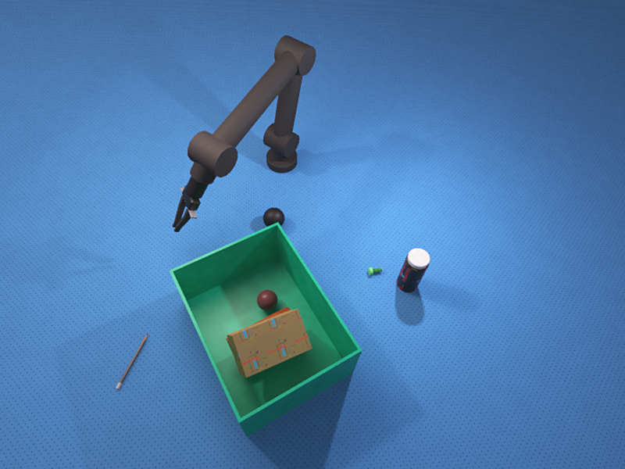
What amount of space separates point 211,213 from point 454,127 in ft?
3.145

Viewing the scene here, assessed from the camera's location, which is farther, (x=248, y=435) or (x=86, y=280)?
(x=86, y=280)

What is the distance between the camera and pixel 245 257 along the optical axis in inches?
46.44

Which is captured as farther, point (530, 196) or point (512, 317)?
point (530, 196)

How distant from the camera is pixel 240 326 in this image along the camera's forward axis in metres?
1.153

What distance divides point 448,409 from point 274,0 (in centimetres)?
194.1

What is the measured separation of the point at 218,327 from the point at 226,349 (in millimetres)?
64

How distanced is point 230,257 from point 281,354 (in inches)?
11.81

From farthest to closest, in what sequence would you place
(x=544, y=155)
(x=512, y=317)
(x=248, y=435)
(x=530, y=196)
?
(x=544, y=155), (x=530, y=196), (x=512, y=317), (x=248, y=435)

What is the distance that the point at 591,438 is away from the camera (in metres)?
1.033

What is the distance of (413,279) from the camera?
115.9 cm

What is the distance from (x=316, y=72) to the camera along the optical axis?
5.845 ft

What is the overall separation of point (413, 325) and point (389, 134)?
2.455ft

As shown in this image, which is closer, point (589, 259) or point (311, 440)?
point (311, 440)

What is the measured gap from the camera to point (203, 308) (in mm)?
1177

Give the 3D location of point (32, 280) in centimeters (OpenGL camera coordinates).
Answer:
(-78.7, -12.8, -120.8)

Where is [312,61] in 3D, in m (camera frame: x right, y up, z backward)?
(-0.001, 0.493, -1.223)

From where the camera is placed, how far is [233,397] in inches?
41.37

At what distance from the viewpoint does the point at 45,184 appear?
1.400 metres

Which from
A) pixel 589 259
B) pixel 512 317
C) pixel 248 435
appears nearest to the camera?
pixel 248 435

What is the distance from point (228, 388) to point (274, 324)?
21.8 cm

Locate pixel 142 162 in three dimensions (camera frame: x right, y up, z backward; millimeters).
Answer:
(-581, 247, -1469)

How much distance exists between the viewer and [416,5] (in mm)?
2108
